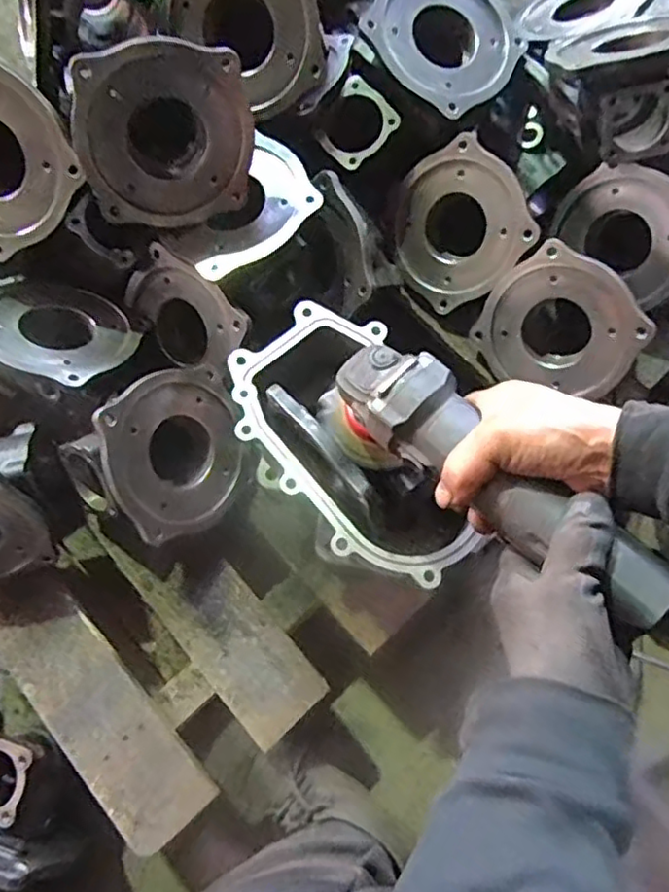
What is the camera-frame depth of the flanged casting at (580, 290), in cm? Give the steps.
Edge pixels: (497, 283), (624, 376)
Real size across the view ≈ 17.2 cm
Size in pixels = √((624 - 497)² + (376 - 283)²) = 157 px
Focal length ≈ 640 px
Distance = focal length · real size / size in pixels = 640 · 17.2 / 157 = 70.1 cm
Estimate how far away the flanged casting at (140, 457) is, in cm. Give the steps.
Edge pixels: (88, 506), (232, 401)
Real size across the view ≈ 19.0 cm
Size in pixels = √((232 - 88)² + (506 - 401)²) = 178 px
Distance = focal length · real size / size in pixels = 640 · 19.0 / 178 = 68.3 cm
